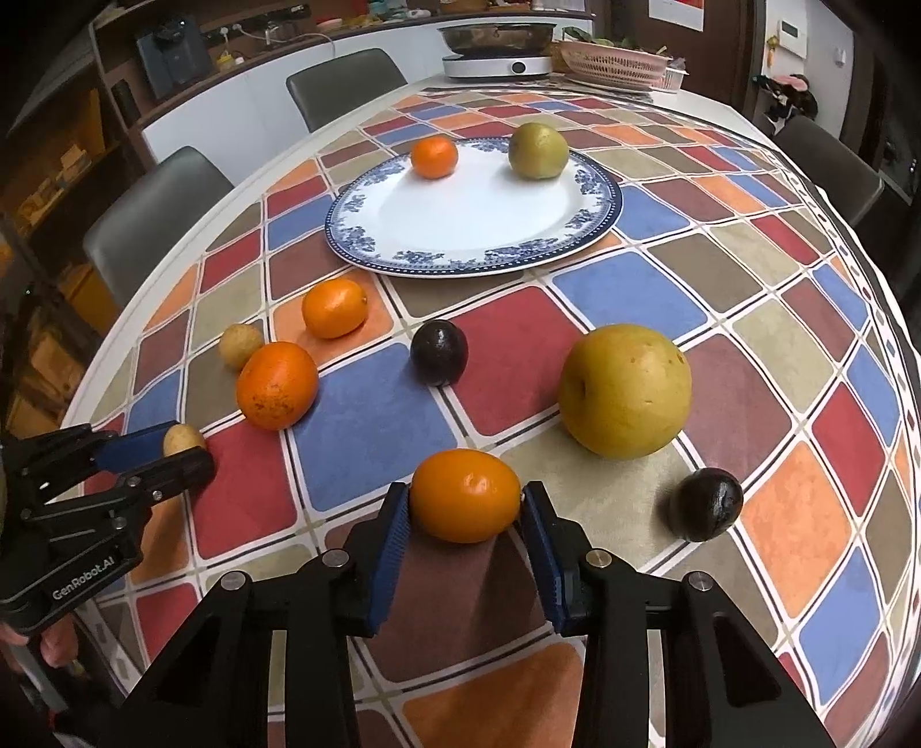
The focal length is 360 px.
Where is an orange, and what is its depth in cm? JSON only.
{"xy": [465, 494], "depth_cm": 10.6}
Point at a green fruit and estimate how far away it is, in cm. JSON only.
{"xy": [539, 152], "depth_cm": 21.2}
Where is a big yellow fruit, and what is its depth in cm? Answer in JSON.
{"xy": [625, 380], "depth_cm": 10.1}
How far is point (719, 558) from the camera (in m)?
0.104
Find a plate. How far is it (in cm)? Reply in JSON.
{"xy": [481, 219], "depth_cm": 21.8}
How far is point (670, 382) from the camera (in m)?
0.099
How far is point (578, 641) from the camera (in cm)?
9.9
